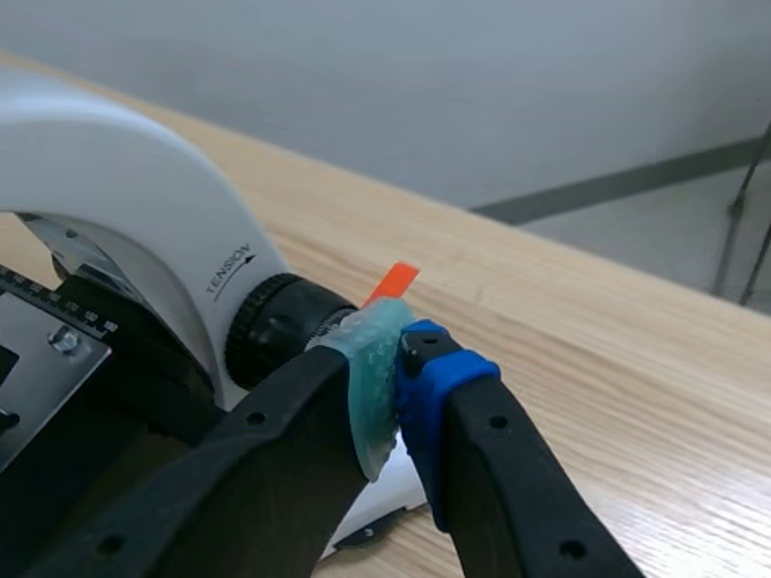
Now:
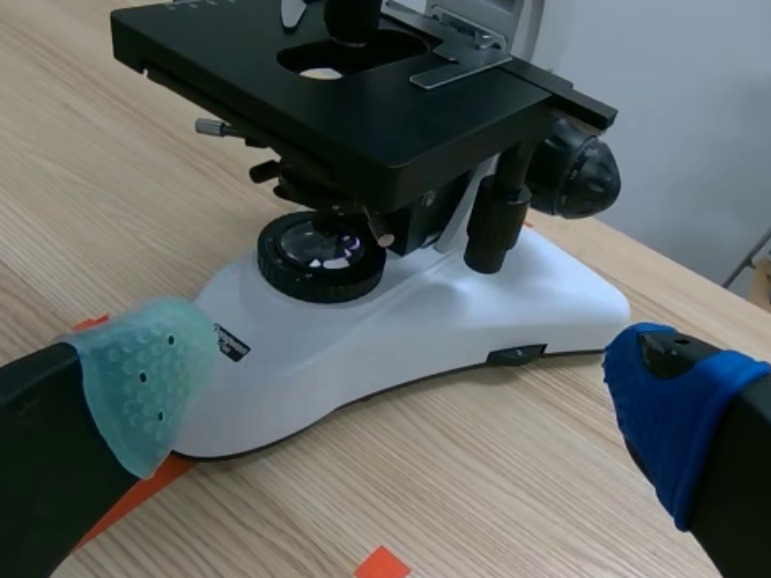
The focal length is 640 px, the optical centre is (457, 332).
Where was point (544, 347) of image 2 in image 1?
[402, 509]
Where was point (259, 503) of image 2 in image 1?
out of view
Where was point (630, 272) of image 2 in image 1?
[543, 304]
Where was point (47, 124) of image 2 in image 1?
out of view
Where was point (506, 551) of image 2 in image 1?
out of view
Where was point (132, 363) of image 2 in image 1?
on the gripper
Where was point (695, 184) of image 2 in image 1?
out of view
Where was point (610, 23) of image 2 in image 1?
out of view
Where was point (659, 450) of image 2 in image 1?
on the gripper
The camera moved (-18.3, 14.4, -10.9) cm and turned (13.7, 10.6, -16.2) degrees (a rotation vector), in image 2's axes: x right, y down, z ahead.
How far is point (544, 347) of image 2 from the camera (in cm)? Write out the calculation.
Same point in image 1: (402, 509)
Lens distortion: small
Without the rotation = (402, 509) rotated by (-13.7, -10.6, 16.2) degrees = (189, 655)
Disparity in x = 189 − 544 = -355 px
Pixels from centre = 189 − 457 = -268 px
Depth = (focal length × move right − pixels from centre × move ahead) / disparity = (640 × (-18.3) − (-268) × (-10.9)) / (-355) = (-11712 − 2921.2) / (-355) = -14633.2 / (-355) = 41.2 cm
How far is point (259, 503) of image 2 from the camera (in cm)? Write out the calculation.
Same point in image 1: out of view, so can't triangulate
Estimated depth ≈ 30.8 cm
